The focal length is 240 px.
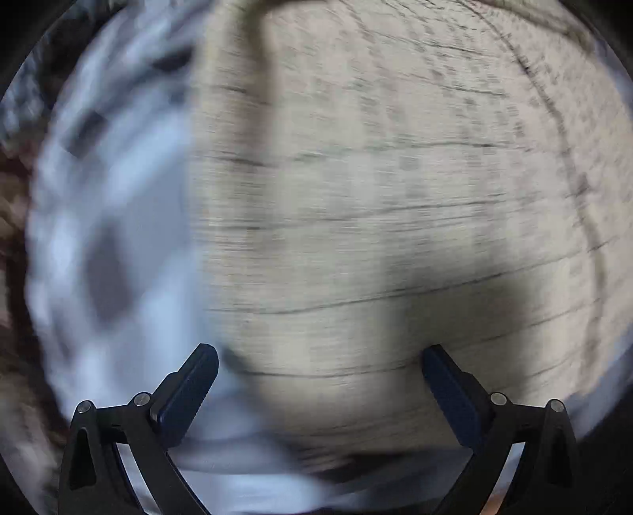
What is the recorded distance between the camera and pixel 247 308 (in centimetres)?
11.3

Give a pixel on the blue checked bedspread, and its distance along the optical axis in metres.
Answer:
(119,222), 0.133 metres

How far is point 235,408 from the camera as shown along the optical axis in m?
0.120

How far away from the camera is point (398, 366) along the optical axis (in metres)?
0.110

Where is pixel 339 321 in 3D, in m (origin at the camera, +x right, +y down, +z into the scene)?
(0.008, 0.022, 0.111)

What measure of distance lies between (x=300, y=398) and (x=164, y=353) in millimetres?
91

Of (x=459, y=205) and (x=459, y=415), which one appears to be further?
(x=459, y=205)

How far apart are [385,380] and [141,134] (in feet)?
0.781

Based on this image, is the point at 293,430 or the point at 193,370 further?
the point at 293,430

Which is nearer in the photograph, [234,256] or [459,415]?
[459,415]

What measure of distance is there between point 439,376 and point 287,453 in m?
0.099

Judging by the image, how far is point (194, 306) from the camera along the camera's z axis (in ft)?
0.402

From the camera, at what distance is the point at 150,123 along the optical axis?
12.8 centimetres

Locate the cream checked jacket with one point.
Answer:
(396,206)

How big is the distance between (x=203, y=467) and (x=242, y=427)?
0.061m

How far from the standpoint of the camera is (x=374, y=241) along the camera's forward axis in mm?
106

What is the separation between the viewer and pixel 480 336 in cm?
10.4

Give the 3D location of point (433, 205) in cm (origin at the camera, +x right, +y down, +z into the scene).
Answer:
(5.2, -3.1, 10.1)

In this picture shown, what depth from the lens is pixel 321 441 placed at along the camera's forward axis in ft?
0.379
